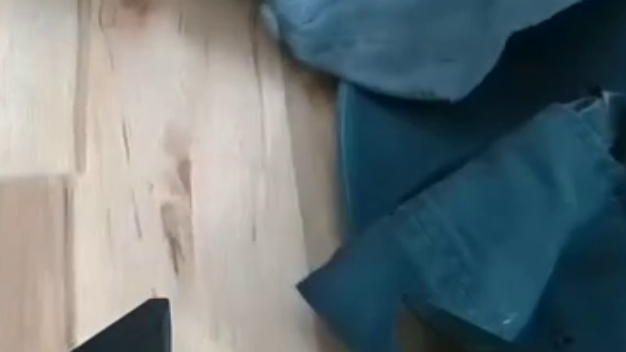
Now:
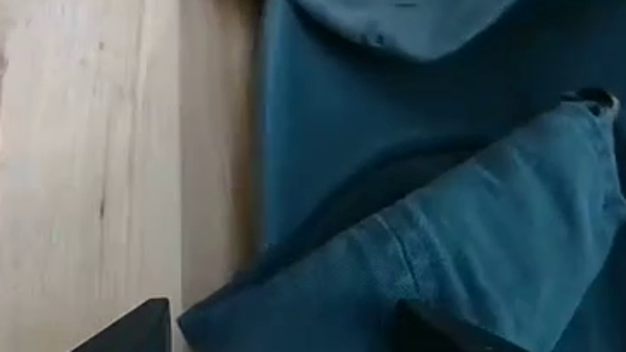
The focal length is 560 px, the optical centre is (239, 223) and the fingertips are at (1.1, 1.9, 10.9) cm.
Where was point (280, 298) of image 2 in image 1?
[348, 268]
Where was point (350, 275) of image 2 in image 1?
[385, 246]
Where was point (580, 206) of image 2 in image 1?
[558, 174]
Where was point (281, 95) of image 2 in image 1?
[356, 148]
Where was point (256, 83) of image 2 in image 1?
[338, 143]
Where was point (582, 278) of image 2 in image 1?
[561, 226]
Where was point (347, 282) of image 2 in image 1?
[384, 250]
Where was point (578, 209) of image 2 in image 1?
[557, 177]
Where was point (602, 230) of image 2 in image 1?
[594, 187]
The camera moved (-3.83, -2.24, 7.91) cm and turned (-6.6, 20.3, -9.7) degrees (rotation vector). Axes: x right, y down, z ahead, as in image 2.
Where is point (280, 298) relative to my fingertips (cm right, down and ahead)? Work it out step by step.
Match in image 1: (348, 268)
Lens distortion: small
With the camera's turn undone = (348, 268) rotated by (6.6, -20.3, 9.7) degrees = (145, 204)
Shift in x = 145 - 280 = -135 px
Pixels from centre = 145 - 239 = -94 px
Depth = (focal length * move right - pixels from centre * move ahead) / shift = (560 * (-3.83) - (-94) * 7.91) / (-135) = (-2144.8 - (-743.54)) / (-135) = -1401.26 / (-135) = 10.4 cm
Right of the camera = (x - centre x) * depth / focal length = (280 - 239) * 10.4 / 560 = 0.8 cm
Down from the camera = (y - centre y) * depth / focal length = (298 - 223) * 10.4 / 560 = 1.4 cm
From the fingertips = (right, down, depth) - fingertips = (0.8, 1.4, 10.4) - (1.1, 1.9, 10.9) = (-0.3, -0.5, -0.5) cm
If I closed now, would that point be between the fingertips? yes
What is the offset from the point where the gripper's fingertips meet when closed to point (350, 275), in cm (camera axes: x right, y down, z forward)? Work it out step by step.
Match in image 1: (385, 246)
Lens distortion: small
With the camera's turn undone = (385, 246) rotated by (6.6, -20.3, 9.7) degrees = (184, 188)
Shift in x = 184 - 350 = -166 px
Pixels from centre = 184 - 239 = -55 px
Depth = (focal length * move right - pixels from centre * move ahead) / shift = (560 * (-3.83) - (-55) * 7.91) / (-166) = (-2144.8 - (-435.05)) / (-166) = -1709.75 / (-166) = 10.3 cm
Right of the camera = (x - centre x) * depth / focal length = (350 - 239) * 10.3 / 560 = 2.0 cm
Down from the camera = (y - centre y) * depth / focal length = (275 - 223) * 10.3 / 560 = 1.0 cm
From the fingertips = (right, down, depth) - fingertips = (2.0, 1.0, 10.3) - (1.1, 1.9, 10.9) = (0.9, -0.9, -0.6) cm
If I closed now, would that point be between the fingertips? maybe
